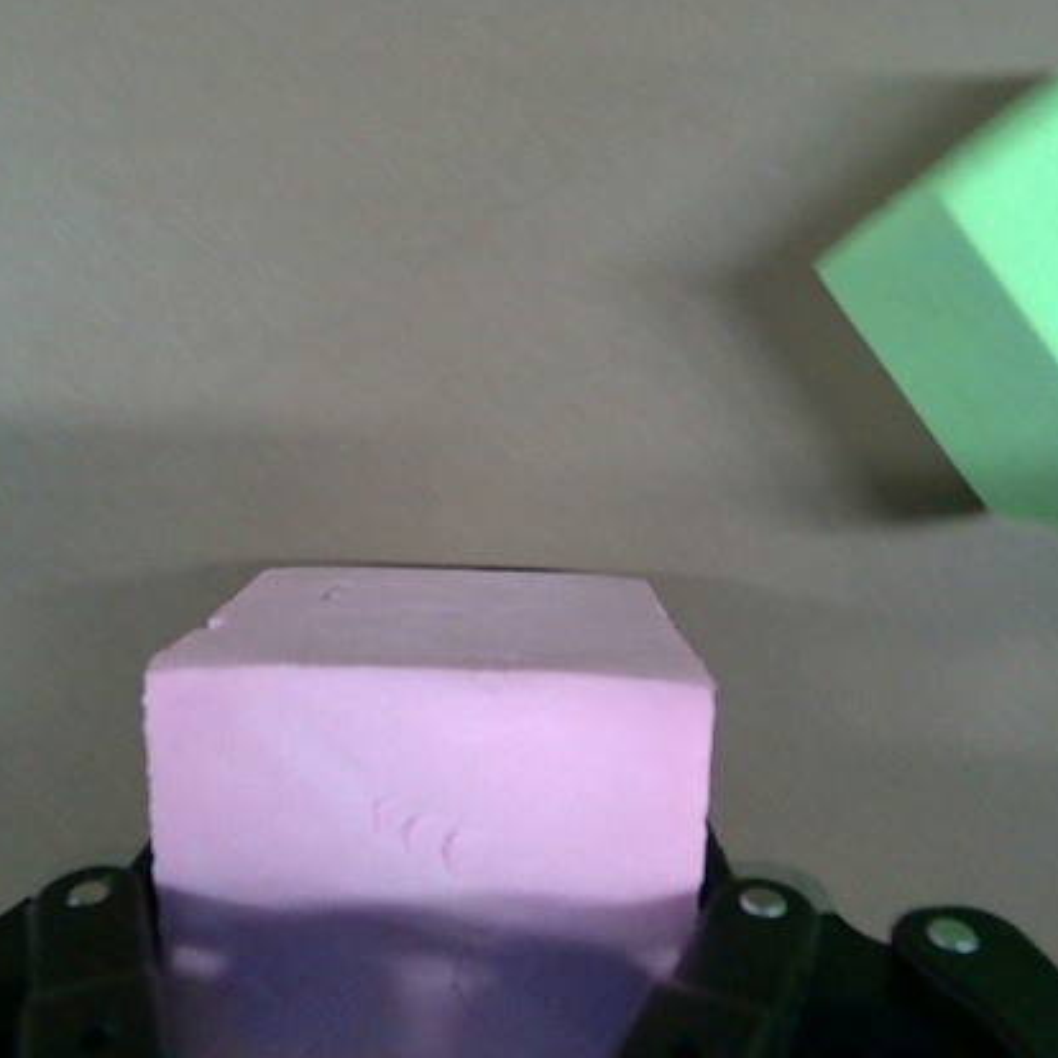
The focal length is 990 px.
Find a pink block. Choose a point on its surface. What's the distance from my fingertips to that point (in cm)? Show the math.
Where the fingertips would meet: at (449, 830), depth ~ 16.4 cm
Pink block: at (433, 775), depth ~ 10.6 cm
Forward = object depth - fingertip depth = 10.6 - 16.4 = -5.8 cm
Right of the fingertips ~ 0.2 cm
Down from the fingertips ~ -2.8 cm
Distance = sqrt(forward**2 + right**2 + down**2) = sqrt((-5.8)**2 + 0.2**2 + (-2.8)**2) = 6.4 cm
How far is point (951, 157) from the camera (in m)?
0.182
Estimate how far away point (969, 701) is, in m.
0.188
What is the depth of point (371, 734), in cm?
10.5
